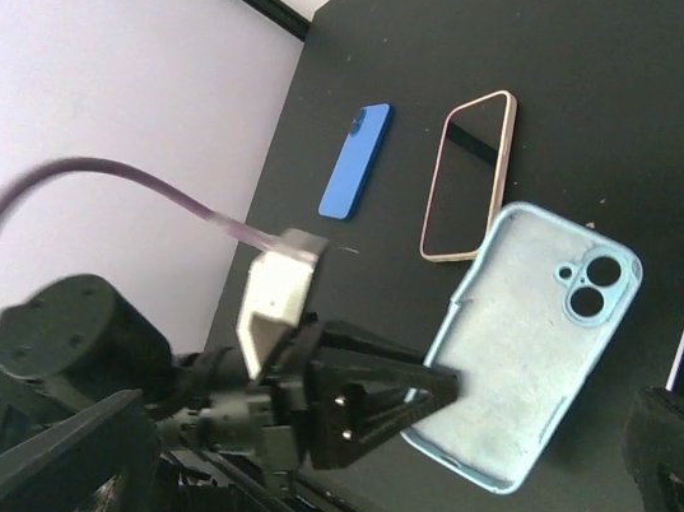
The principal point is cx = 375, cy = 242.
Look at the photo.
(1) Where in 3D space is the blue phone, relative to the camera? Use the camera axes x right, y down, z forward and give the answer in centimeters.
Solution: (-0.8, -13.4, 59.0)
